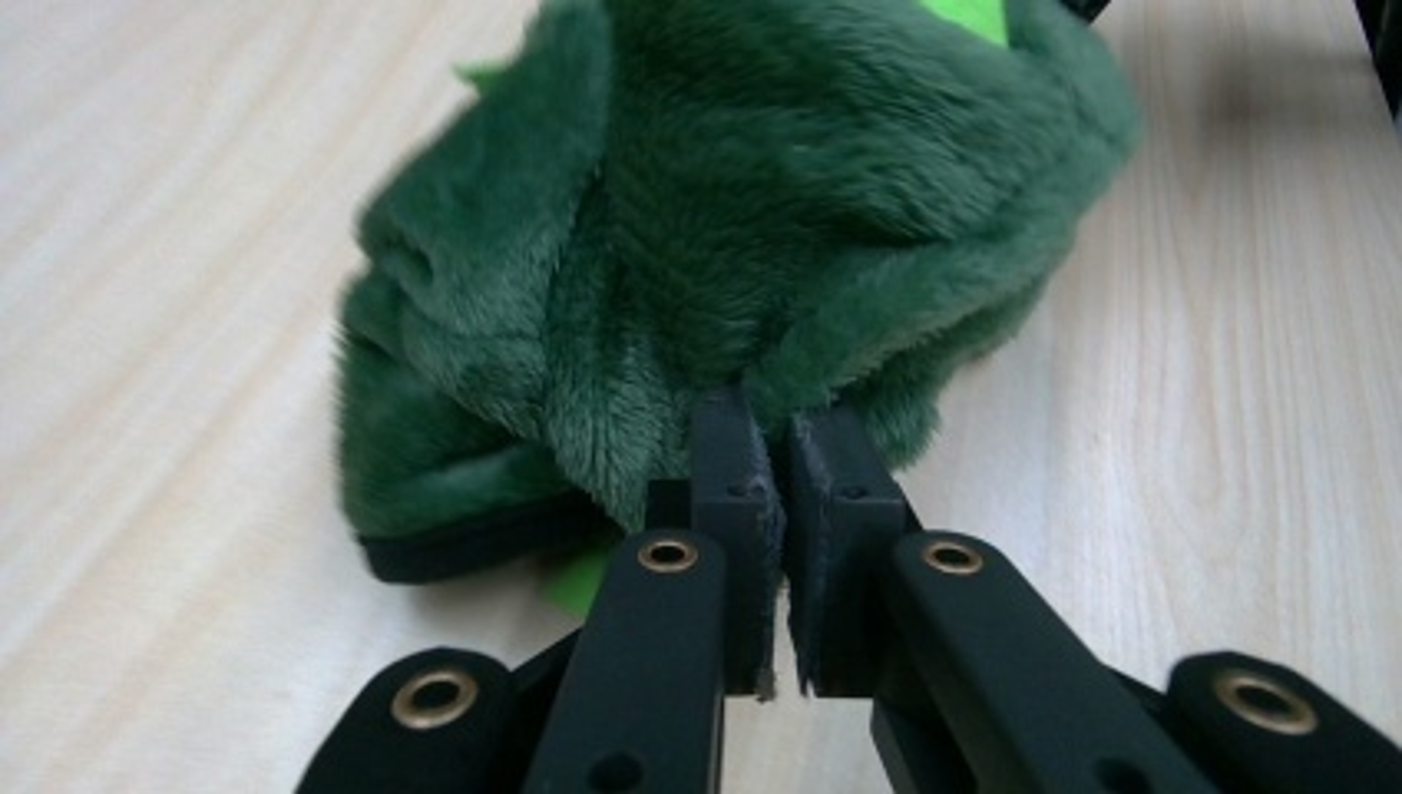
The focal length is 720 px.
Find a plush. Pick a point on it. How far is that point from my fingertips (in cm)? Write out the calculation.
Where the fingertips would meet: pixel (762, 445), depth ≈ 11.4 cm
Plush: pixel (752, 193), depth ≈ 9.1 cm
Forward = object depth - fingertip depth = 9.1 - 11.4 = -2.3 cm
Right of the fingertips ≈ -0.3 cm
Down from the fingertips ≈ -3.3 cm
Straight-line distance = √(forward² + right² + down²) = √((-2.3)² + (-0.3)² + (-3.3)²) = 4.0 cm
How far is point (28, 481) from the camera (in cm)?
15.1
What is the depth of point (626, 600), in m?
0.065
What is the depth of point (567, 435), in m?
0.098
